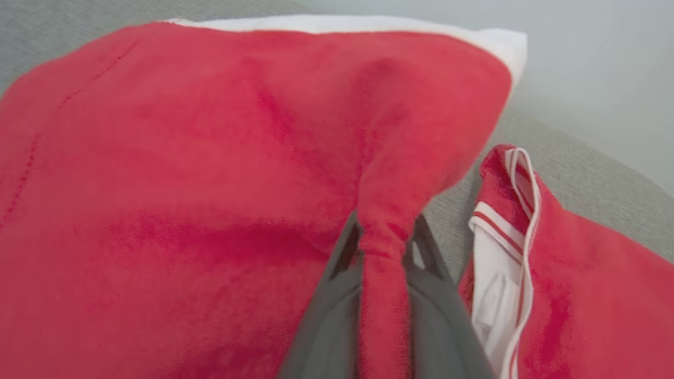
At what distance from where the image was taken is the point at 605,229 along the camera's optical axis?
10.05 inches

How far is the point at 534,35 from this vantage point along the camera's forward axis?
37.2cm

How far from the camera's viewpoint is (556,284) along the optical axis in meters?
0.22

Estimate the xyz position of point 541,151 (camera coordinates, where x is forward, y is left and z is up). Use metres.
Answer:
(0.281, -0.150, 0.029)

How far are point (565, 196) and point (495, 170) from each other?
5.8 cm

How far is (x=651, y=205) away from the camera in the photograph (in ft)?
0.95

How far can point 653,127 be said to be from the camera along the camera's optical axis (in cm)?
38.5

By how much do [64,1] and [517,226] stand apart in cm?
29.1

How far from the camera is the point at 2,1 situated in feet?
0.77

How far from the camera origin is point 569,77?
38.7cm

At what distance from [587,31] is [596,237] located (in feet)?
0.70

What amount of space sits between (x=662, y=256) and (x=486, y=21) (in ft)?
0.86

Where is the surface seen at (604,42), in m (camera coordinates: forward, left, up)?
(0.347, -0.248, 0.139)

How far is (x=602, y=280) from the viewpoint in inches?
8.83

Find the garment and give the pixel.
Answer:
(160, 226)
